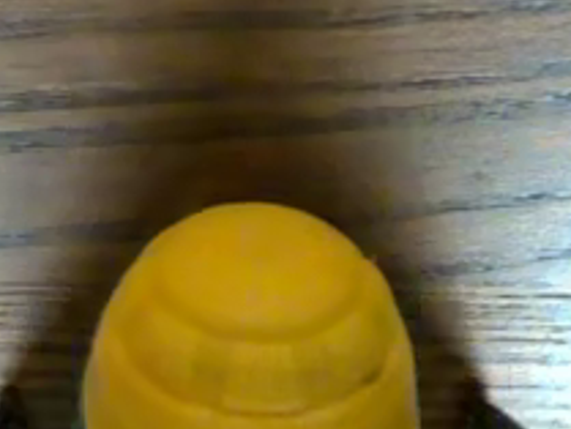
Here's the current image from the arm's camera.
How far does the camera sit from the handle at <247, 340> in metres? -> 0.067 m
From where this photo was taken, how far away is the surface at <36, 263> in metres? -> 0.088 m
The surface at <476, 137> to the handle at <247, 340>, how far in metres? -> 0.031 m
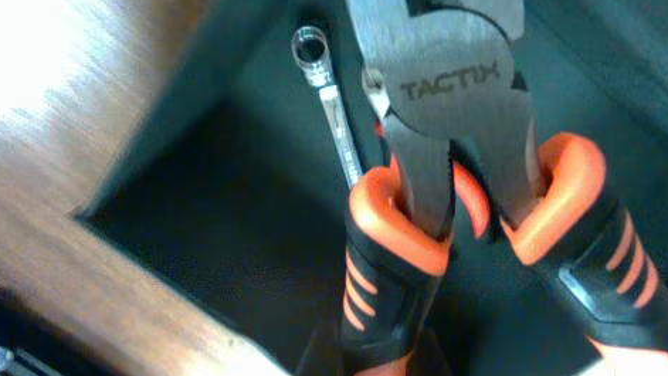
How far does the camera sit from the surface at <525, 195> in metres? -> 0.079 m
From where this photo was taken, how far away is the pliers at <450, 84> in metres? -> 0.077 m
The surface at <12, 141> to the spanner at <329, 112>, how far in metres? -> 0.193 m
